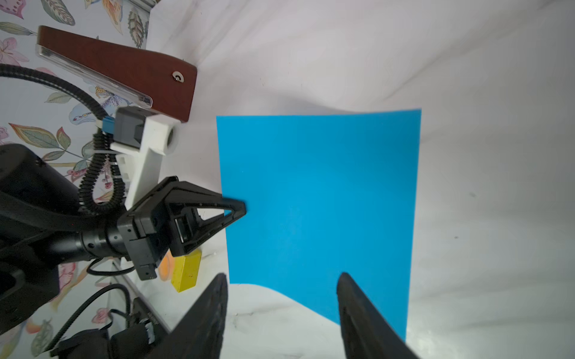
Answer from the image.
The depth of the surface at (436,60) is 167 millimeters.
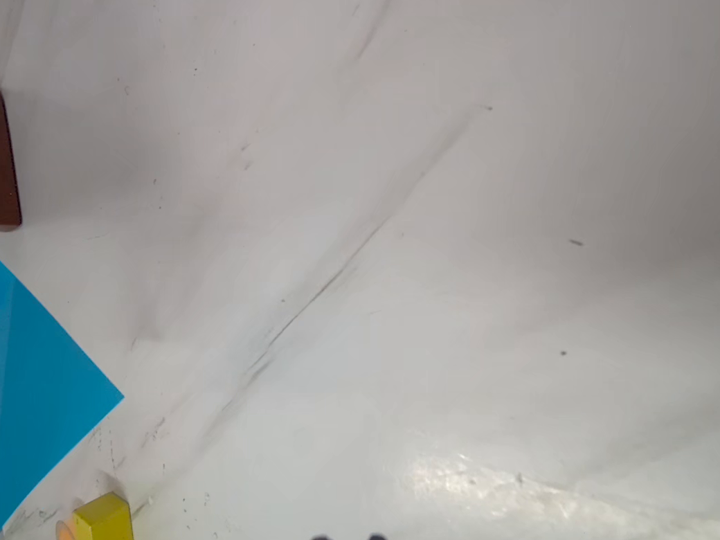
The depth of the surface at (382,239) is 178 millimeters.
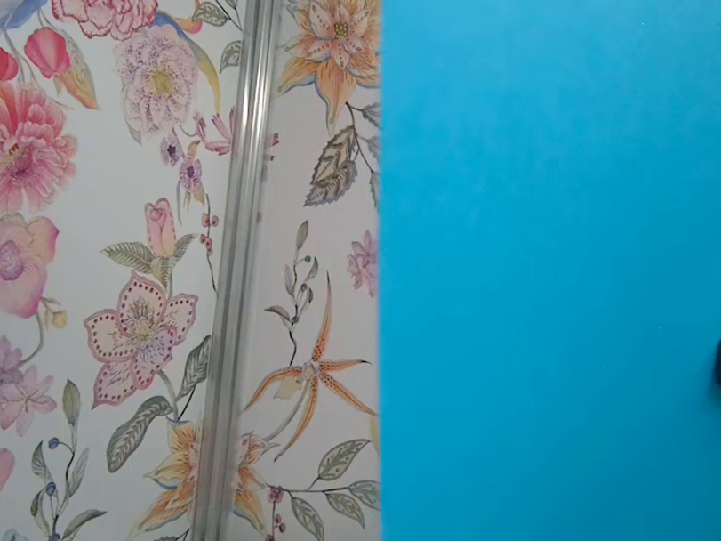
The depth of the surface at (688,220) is 153 millimeters.
